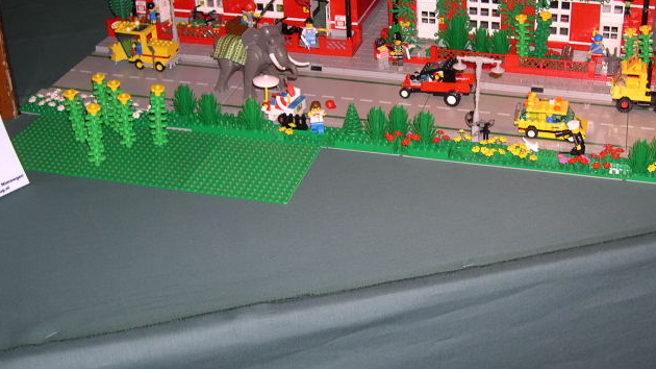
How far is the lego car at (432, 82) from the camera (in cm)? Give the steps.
Edge pixels: (404, 77), (473, 89)
Physical span: about 9.1 cm
Span in the image = sqrt((473 - 404)^2 + (89 - 77)^2) = 70 px
Focal length: about 910 px
Distance = focal length * physical span / span in the image = 910 * 9.1 / 70 = 118.3 cm
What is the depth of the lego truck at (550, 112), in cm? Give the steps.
Edge pixels: (515, 111), (588, 122)
Physical span: about 8.9 cm
Span in the image = sqrt((588 - 515)^2 + (122 - 111)^2) = 74 px
Distance = focal length * physical span / span in the image = 910 * 8.9 / 74 = 109.4 cm
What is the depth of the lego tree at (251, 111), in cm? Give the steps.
Edge pixels: (251, 97), (251, 130)
Physical span: about 4.0 cm
Span in the image = 130 - 97 = 33 px
Distance = focal length * physical span / span in the image = 910 * 4.0 / 33 = 110.3 cm
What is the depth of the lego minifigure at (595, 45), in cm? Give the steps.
Edge pixels: (596, 31), (596, 56)
Physical span: about 3.5 cm
Span in the image = 56 - 31 = 25 px
Distance = focal length * physical span / span in the image = 910 * 3.5 / 25 = 127.4 cm
